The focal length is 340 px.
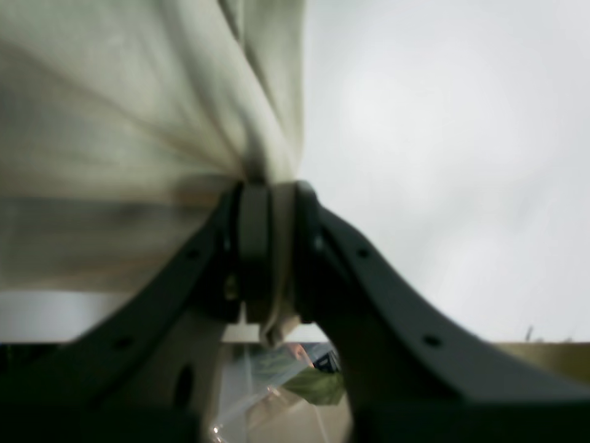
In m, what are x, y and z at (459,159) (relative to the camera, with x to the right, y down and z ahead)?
(0.071, -0.027, 0.149)

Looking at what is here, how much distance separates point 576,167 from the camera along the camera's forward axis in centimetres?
16.0

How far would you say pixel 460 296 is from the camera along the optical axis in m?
0.17

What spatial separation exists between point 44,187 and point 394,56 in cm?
13.7

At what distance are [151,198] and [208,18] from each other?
6.5 cm

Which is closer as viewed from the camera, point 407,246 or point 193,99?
point 193,99

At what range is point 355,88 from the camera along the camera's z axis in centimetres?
13.3

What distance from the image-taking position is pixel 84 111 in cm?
11.0

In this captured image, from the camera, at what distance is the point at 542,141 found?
0.503ft

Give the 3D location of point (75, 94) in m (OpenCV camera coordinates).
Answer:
(-0.073, -0.042, 0.108)

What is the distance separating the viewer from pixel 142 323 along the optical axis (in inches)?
2.43

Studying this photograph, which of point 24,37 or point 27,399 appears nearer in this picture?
point 27,399

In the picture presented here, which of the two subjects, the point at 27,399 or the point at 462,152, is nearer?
the point at 27,399

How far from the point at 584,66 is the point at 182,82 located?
16.3 cm

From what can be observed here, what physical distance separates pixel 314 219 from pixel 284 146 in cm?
4.2

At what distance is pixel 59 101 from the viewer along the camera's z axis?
107mm

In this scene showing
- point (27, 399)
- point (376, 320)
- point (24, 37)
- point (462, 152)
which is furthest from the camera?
point (462, 152)

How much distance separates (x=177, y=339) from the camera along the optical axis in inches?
2.59

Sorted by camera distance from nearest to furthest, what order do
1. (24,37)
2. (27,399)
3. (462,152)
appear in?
(27,399) < (24,37) < (462,152)

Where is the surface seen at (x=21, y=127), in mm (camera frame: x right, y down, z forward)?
(-91, -31, 107)

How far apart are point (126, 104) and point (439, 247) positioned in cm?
14.3

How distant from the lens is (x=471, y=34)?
135mm

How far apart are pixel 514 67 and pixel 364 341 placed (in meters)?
0.13
